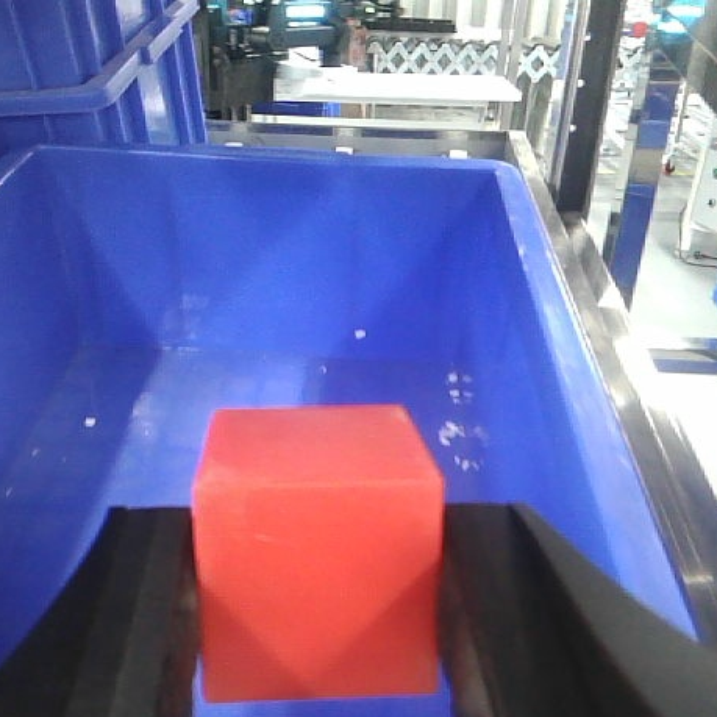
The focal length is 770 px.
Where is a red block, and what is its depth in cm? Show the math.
Location: (319, 547)
Edge pixels: (194, 556), (440, 549)
Apparent size = √((440 − 194)² + (556 − 549)²) = 246 px
Physical size ≈ 3.4 cm
Depth = focal length × physical size / apparent size = 770 × 3.4 / 246 = 10.6 cm
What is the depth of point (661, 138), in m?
0.876
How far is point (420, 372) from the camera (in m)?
0.607
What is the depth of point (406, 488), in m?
0.104
